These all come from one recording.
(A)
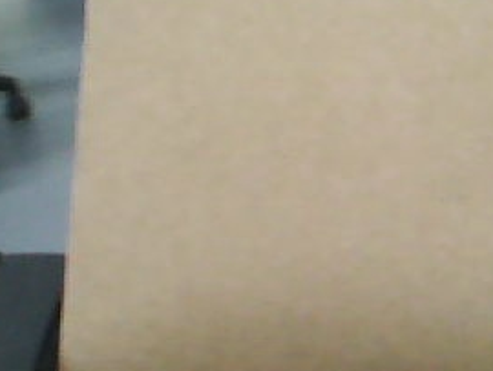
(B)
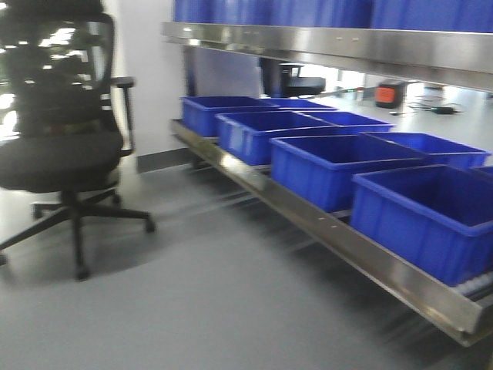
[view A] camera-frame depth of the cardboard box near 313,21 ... 3.3 in
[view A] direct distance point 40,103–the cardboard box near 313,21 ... 78.0 in
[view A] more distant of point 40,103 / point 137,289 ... point 40,103
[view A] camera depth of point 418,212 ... 3.4 in
